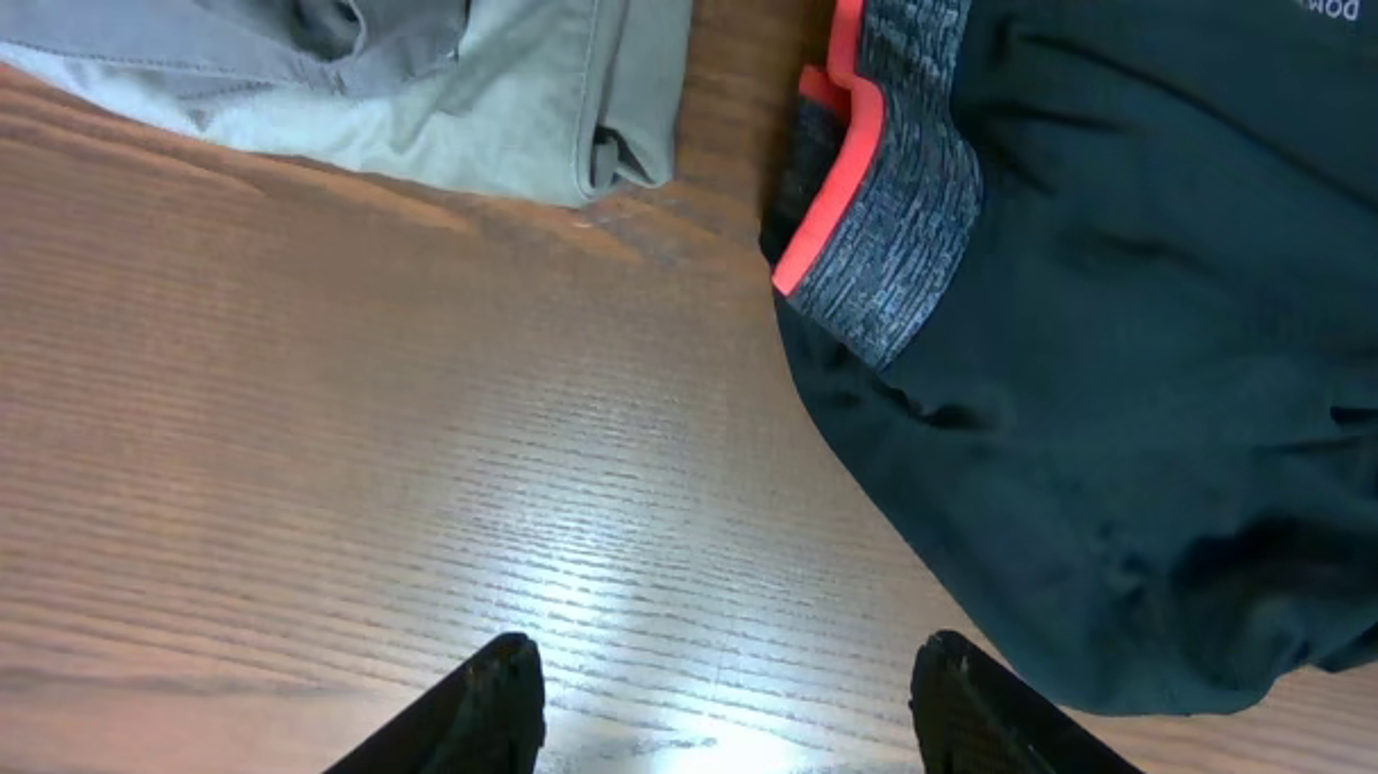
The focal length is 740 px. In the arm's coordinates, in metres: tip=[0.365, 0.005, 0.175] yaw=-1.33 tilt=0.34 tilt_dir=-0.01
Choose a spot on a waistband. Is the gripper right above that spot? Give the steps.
Waistband: at (886, 228)
Going straight down, the gripper lands at: (686, 435)
Error right in the picture: about 0.061 m
Error up in the picture: about 0.074 m
Picture right, in the arm's axes = (cos(yaw), sin(yaw)) = (cos(-1.33), sin(-1.33)) = (0.238, -0.971)
Picture up, in the arm's axes = (-sin(yaw), cos(yaw)) = (0.971, 0.238)
Move = error right * picture right + error up * picture up = 0.061 * (0.238, -0.971) + 0.074 * (0.971, 0.238) = (0.086, -0.042) m
New position = tip + move = (0.365, 0.005) + (0.086, -0.042) = (0.451, -0.037) m
Distance to move = sqrt(0.086^2 + (-0.042)^2) = 0.096 m
Lined up (within 0.02 m)? 0.096 >= 0.02, so no
